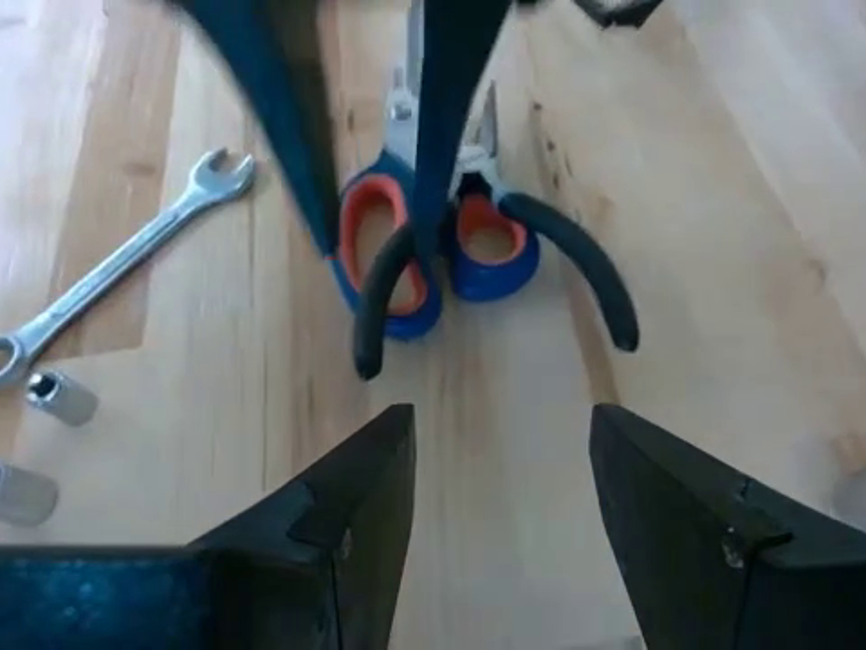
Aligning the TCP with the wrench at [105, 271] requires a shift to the left.
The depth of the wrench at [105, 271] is 9.4 inches.
